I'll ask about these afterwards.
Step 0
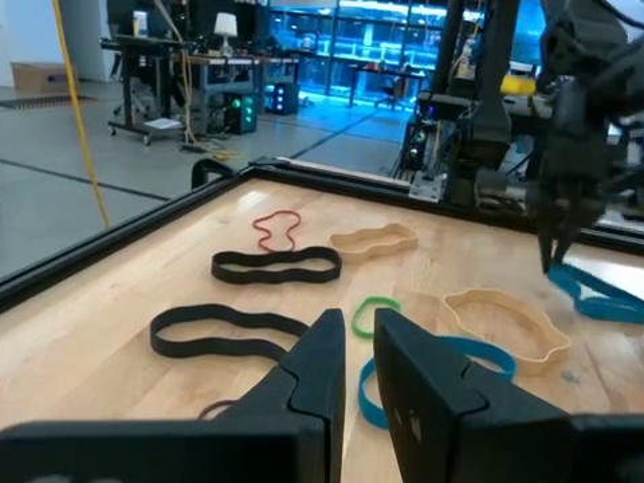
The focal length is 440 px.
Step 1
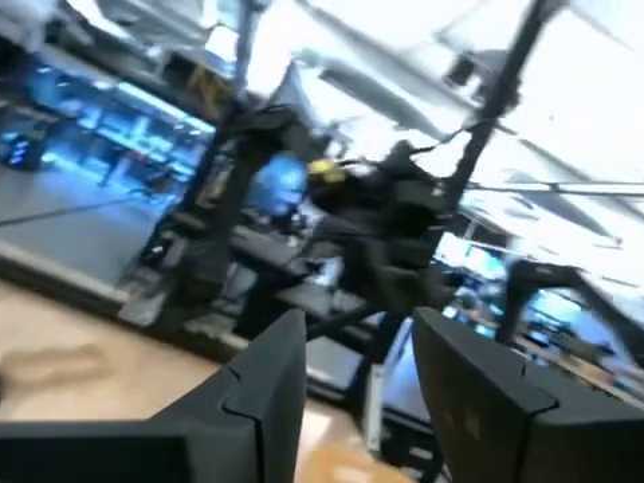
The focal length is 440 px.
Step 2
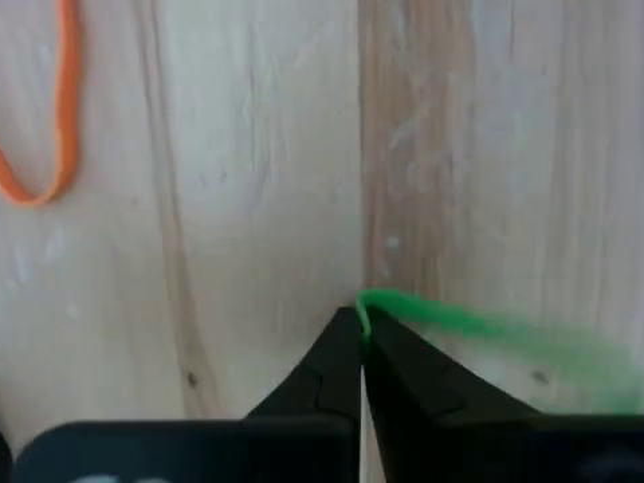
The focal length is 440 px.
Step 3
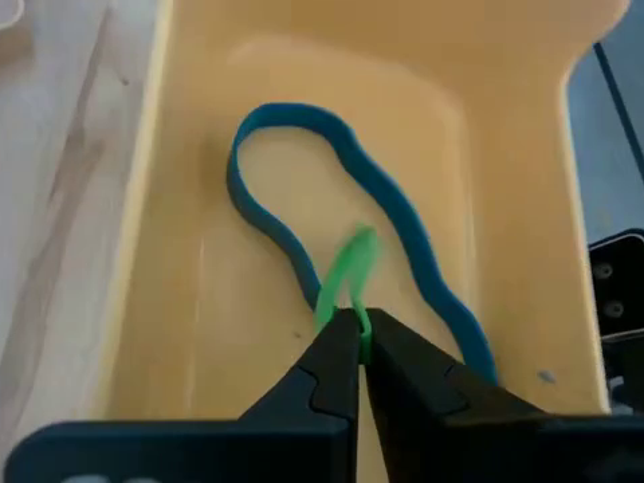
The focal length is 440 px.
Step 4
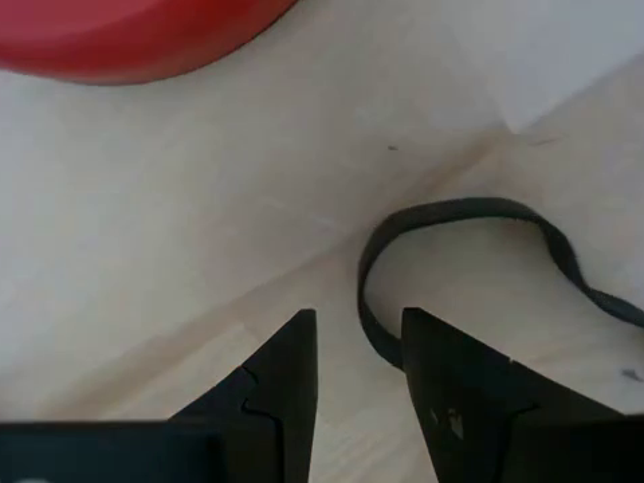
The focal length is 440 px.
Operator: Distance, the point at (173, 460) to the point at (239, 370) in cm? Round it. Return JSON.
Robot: {"value_cm": 4}
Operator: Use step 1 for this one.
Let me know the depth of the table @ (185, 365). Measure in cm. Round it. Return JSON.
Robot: {"value_cm": 67}
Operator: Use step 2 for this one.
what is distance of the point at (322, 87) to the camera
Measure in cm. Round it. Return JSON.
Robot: {"value_cm": 9}
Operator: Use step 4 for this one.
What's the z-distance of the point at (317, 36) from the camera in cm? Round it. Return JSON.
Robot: {"value_cm": 11}
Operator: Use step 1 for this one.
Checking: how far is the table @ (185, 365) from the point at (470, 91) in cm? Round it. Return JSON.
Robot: {"value_cm": 399}
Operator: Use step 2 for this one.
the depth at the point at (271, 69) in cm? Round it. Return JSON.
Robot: {"value_cm": 9}
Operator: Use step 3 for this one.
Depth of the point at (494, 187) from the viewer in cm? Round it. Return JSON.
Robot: {"value_cm": 18}
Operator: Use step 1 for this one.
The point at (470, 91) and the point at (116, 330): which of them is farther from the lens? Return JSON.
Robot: {"value": "point at (470, 91)"}
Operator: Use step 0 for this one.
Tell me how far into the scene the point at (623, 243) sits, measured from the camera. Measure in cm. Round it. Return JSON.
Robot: {"value_cm": 67}
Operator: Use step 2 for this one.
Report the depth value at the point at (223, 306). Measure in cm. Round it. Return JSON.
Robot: {"value_cm": 10}
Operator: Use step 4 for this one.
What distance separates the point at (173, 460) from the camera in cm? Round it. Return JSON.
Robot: {"value_cm": 3}
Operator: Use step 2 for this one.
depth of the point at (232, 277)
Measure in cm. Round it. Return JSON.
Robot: {"value_cm": 10}
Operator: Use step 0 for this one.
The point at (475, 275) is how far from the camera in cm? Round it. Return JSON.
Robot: {"value_cm": 53}
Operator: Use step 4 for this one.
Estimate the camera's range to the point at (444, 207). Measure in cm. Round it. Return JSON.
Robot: {"value_cm": 12}
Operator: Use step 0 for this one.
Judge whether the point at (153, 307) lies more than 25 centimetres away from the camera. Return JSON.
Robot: {"value": true}
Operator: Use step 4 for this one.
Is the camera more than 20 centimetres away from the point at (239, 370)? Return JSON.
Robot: {"value": false}
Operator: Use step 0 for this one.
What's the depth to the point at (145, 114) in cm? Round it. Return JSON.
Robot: {"value_cm": 468}
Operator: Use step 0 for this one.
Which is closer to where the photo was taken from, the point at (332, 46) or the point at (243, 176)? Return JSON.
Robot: {"value": "point at (243, 176)"}
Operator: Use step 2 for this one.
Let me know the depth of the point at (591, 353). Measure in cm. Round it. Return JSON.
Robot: {"value_cm": 11}
